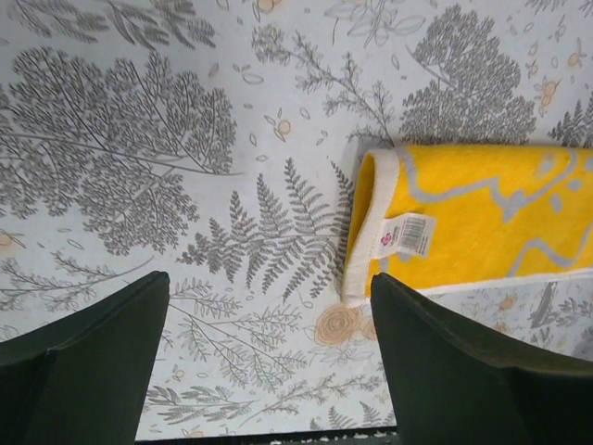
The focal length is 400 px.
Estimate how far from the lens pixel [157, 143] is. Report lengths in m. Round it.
0.20 m.

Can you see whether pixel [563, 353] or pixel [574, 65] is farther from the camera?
Pixel [563, 353].

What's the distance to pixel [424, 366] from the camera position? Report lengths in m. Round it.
I'd estimate 0.10 m.

